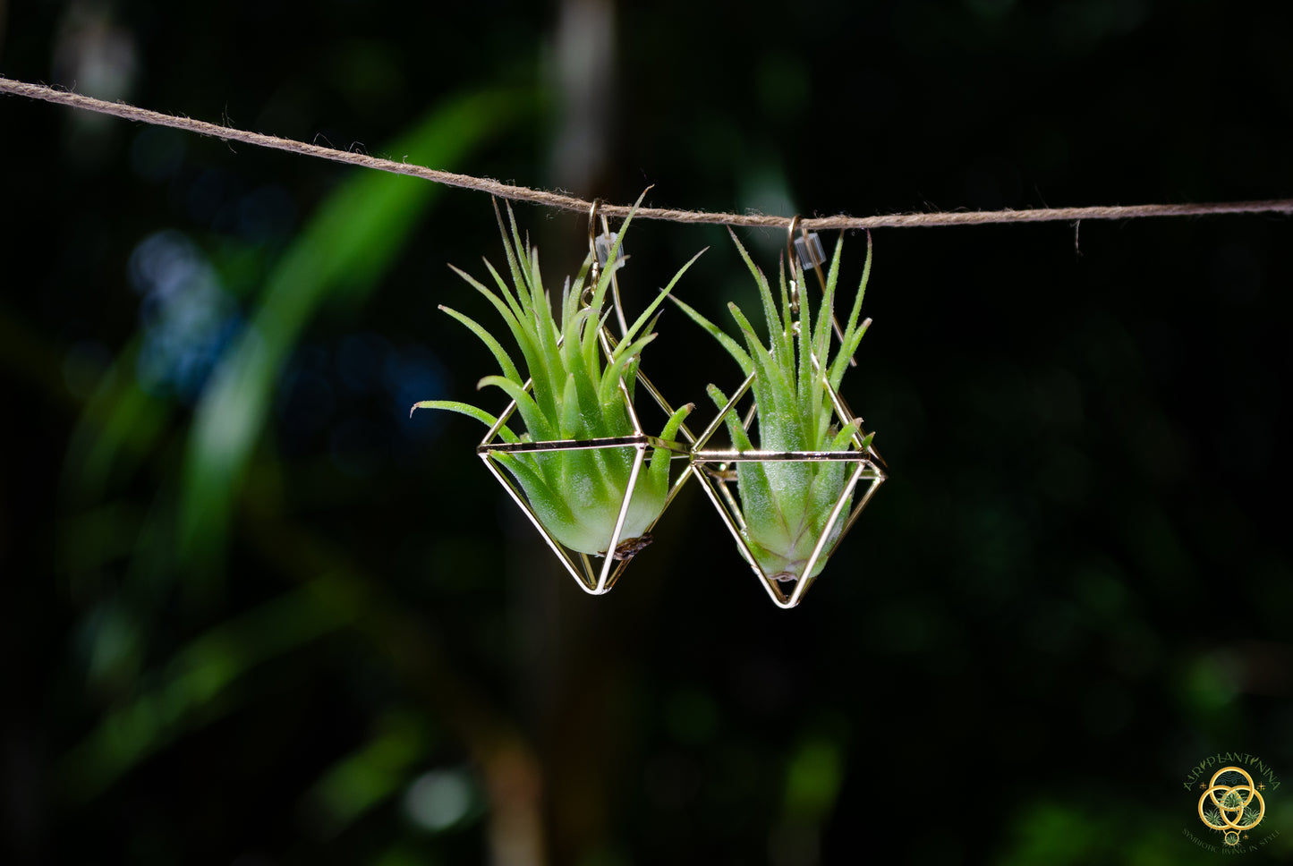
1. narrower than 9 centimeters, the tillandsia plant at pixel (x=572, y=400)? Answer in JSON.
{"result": true}
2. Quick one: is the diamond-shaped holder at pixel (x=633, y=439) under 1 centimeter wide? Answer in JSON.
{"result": false}
